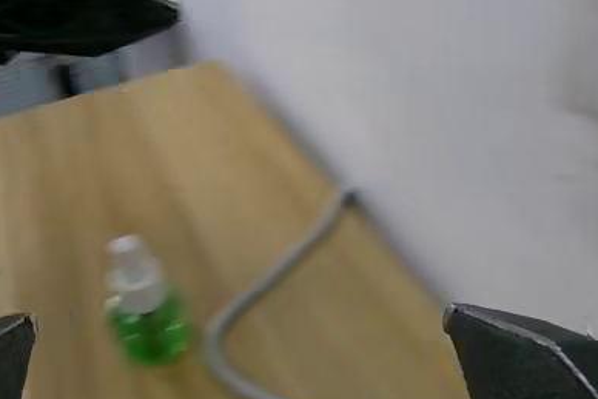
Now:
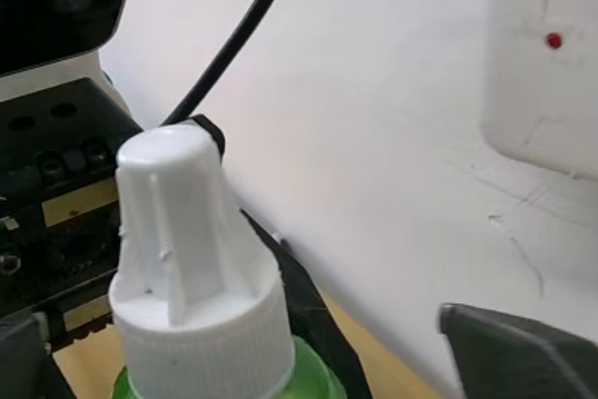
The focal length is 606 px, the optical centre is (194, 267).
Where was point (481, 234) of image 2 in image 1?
[540, 194]
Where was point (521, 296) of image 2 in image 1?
[570, 258]
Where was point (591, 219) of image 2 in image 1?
out of view
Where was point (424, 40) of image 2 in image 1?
out of view
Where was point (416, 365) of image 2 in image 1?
hidden
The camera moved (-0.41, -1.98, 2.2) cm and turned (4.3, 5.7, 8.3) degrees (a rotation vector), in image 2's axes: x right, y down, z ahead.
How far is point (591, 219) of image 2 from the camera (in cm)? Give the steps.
Match in image 1: out of view, so can't triangulate
Depth: about 22.8 cm
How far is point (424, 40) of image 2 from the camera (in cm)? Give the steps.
Match in image 1: out of view, so can't triangulate
Depth: about 27.1 cm
